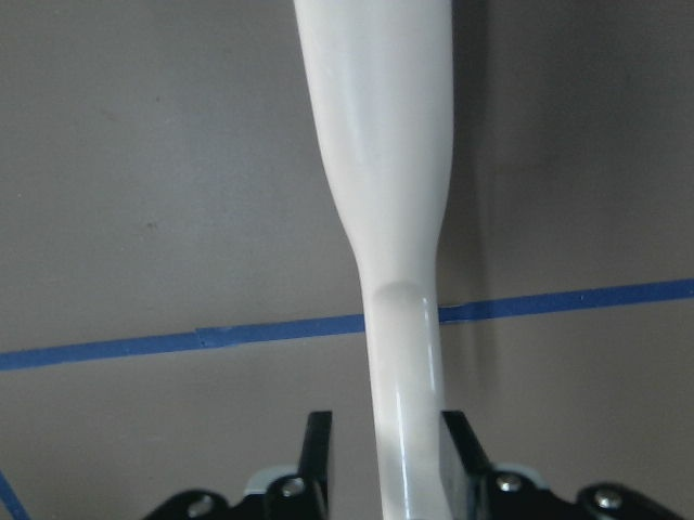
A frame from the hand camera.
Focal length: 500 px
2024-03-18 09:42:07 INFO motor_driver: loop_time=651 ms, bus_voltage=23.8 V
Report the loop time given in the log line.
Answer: The loop time is 651 ms.
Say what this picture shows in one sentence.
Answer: A smooth white object with a narrow lower part is between two black gripper fingers, above a grey surface marked with blue tape.
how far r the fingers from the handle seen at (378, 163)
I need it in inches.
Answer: about 3.5 in
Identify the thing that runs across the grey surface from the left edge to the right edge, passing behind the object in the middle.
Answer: It is a strip of blue tape.
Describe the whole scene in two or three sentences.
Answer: A glossy white object, wide at the top and narrow lower down, runs down the middle of the view over a plain grey surface. A strip of blue tape crosses the surface behind it, with another bit of blue at the lower left. Two black gripper fingers with metal screws reach in from the bottom, one on each side of the white object.
